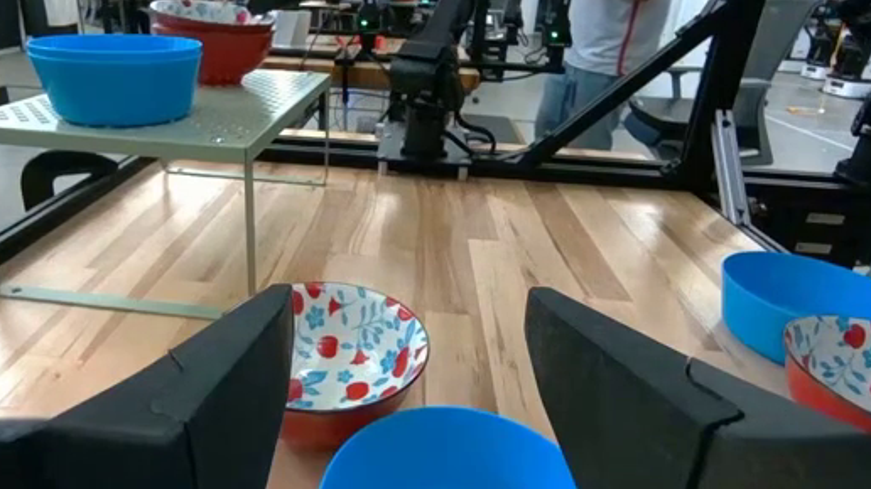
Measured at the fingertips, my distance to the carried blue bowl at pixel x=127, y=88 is 324 mm.
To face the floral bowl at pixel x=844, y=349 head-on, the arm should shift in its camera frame down.
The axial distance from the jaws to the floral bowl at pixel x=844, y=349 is 195 mm.
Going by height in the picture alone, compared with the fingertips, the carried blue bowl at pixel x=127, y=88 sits higher.
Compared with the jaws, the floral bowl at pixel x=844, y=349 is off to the right.
